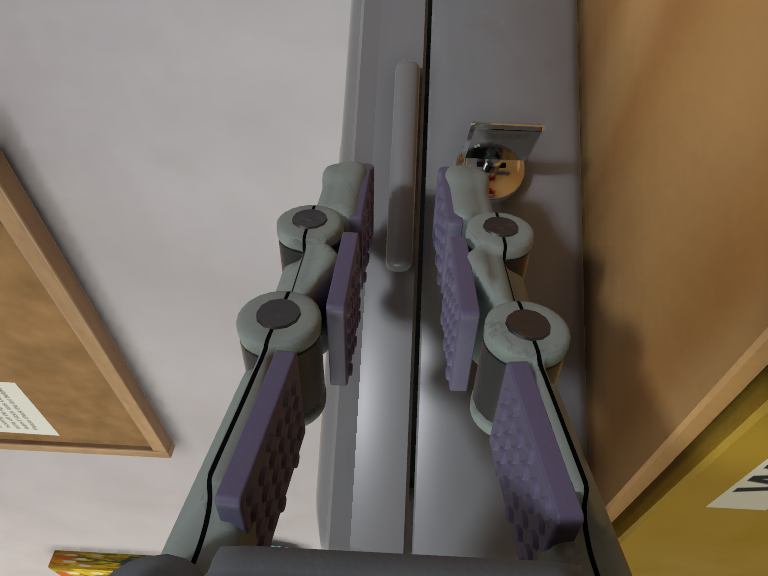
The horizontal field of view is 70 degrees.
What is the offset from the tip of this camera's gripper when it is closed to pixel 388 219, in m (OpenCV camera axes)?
(-0.004, -0.008, 0.029)

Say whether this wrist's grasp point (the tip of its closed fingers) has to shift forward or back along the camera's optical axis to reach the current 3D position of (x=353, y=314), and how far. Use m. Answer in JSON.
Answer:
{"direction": "back", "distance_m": 0.029}

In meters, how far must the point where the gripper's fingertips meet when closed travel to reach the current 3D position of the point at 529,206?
0.058

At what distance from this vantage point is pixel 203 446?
0.856 meters

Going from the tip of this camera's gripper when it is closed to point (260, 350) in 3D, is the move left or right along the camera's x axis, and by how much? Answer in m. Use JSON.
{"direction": "left", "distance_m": 0.026}

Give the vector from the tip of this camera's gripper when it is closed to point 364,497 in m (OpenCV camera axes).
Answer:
(-0.011, 0.073, 0.018)

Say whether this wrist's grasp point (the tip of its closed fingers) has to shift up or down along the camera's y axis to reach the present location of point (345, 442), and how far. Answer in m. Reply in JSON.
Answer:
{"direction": "down", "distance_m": 0.059}

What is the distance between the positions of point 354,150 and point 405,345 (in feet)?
0.217

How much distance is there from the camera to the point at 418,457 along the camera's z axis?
0.518 feet

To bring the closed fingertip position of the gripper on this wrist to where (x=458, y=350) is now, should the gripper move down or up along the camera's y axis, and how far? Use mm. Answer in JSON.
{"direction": "down", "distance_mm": 25}

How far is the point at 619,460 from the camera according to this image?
145 millimetres

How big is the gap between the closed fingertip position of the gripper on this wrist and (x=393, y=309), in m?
0.034

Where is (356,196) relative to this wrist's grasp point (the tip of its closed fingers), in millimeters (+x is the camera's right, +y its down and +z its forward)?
(-12, -9, -8)

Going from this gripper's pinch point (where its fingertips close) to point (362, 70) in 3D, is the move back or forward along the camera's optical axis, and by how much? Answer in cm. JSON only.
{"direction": "forward", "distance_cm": 4.6}

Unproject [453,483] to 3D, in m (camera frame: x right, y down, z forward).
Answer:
(0.020, 0.056, 0.158)

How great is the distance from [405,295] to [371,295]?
0.011 m

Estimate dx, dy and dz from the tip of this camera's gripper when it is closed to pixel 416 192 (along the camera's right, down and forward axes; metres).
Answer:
(0.005, -0.017, 0.035)

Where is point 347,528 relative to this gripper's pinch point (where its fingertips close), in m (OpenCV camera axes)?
(-0.015, 0.082, 0.017)

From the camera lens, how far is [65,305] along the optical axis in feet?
1.846

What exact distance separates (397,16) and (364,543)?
16.9cm
